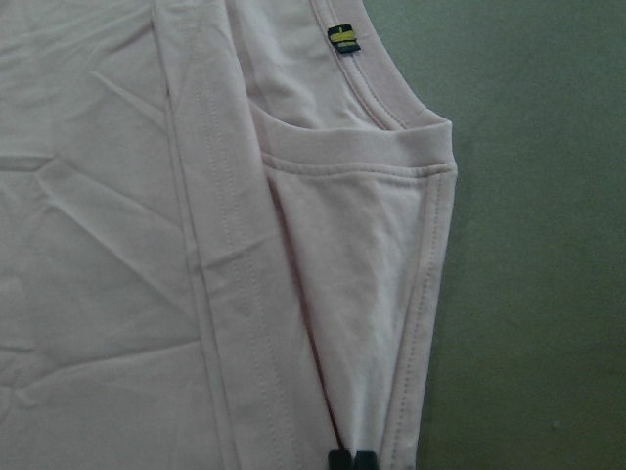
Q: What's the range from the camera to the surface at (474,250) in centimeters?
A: 18.0 centimetres
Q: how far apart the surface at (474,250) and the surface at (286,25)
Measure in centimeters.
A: 13.8 centimetres
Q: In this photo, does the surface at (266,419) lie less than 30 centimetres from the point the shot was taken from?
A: yep
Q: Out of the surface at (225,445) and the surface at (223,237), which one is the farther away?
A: the surface at (223,237)
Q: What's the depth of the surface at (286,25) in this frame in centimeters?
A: 22.0 centimetres
